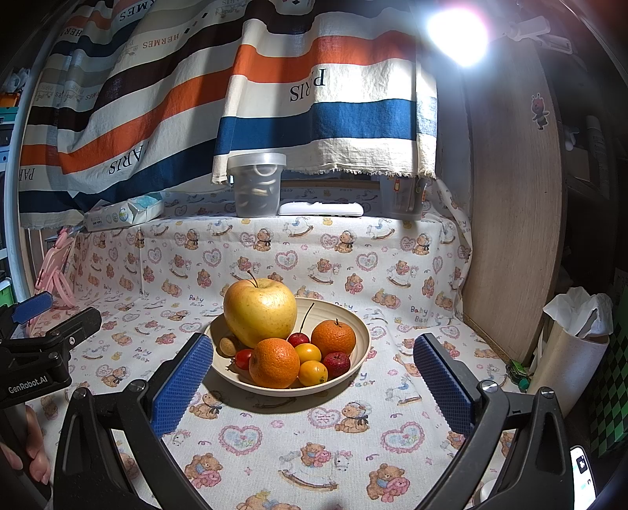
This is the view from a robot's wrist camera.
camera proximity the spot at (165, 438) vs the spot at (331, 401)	The spot at (165, 438).
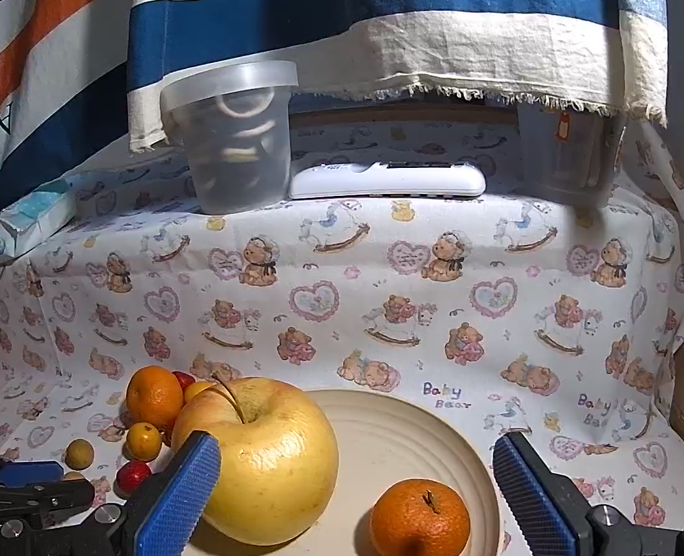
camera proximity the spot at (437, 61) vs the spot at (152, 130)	The spot at (437, 61).
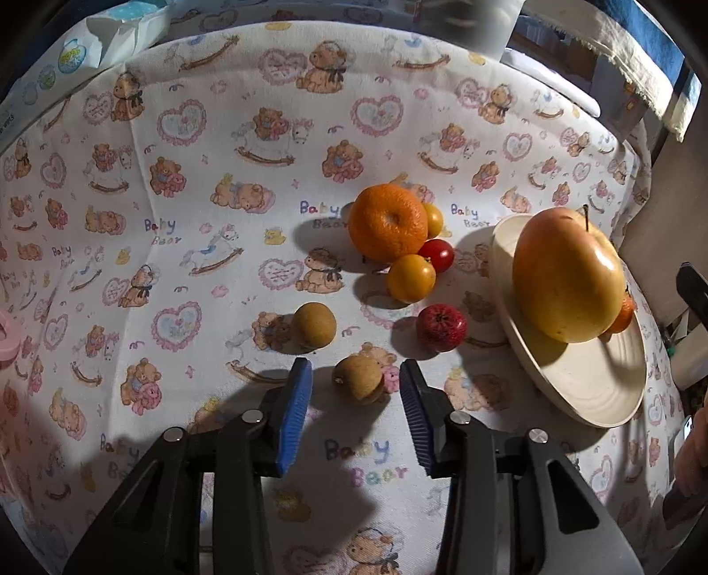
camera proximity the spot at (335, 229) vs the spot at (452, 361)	The spot at (452, 361).
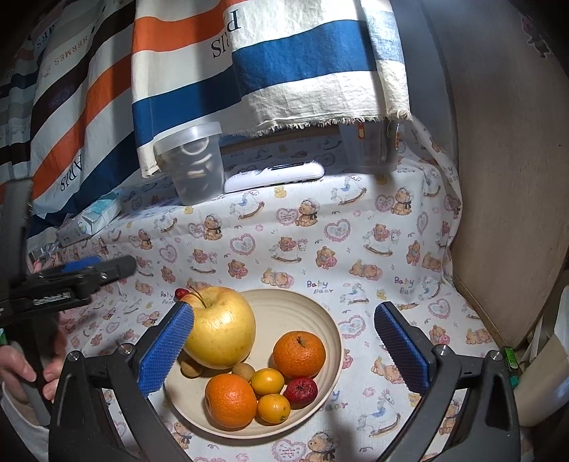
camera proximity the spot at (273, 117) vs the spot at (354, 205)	The spot at (273, 117).
